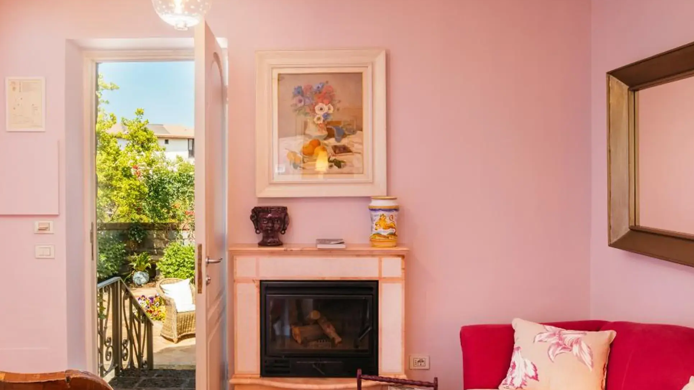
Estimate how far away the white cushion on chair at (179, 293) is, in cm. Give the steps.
Endpoints: (177, 279), (183, 312)
Physical size ~ 25.2 cm
Size in pixels = sqrt((183 - 177)**2 + (312 - 279)**2) = 34 px
Focal length ~ 490 px
Depth = focal length * physical size / size in pixels = 490 * 25.2 / 34 = 363.2 cm
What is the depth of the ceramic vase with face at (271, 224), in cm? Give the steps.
Endpoints: (269, 206), (269, 247)
Physical size ~ 25.0 cm
Size in pixels = 247 - 206 = 41 px
Depth = focal length * physical size / size in pixels = 490 * 25.0 / 41 = 298.8 cm
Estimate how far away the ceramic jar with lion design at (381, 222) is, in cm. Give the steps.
Endpoints: (383, 196), (383, 247)
Physical size ~ 30.7 cm
Size in pixels = 247 - 196 = 51 px
Depth = focal length * physical size / size in pixels = 490 * 30.7 / 51 = 295.0 cm
